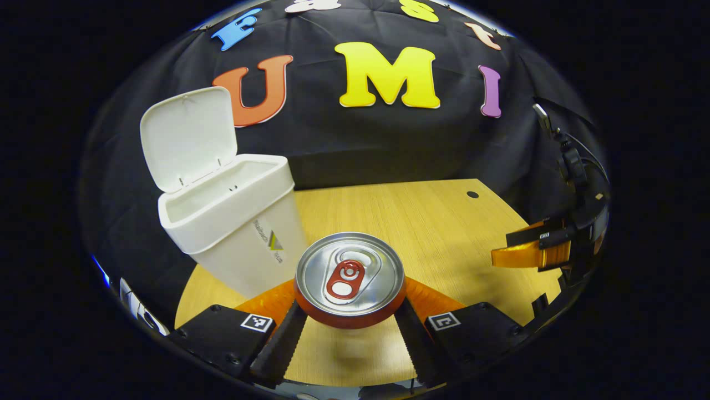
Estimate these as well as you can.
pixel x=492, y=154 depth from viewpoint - 56.0 cm
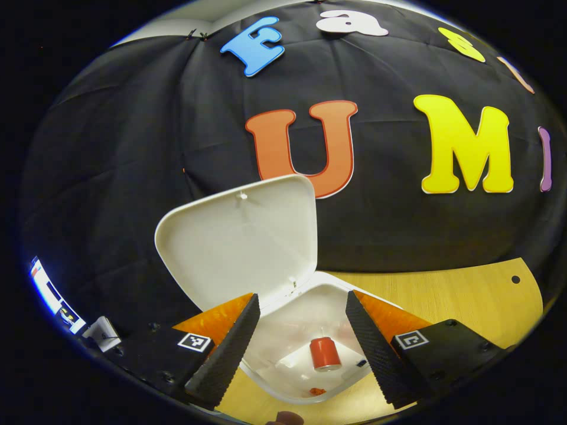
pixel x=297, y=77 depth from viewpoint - 42.0 cm
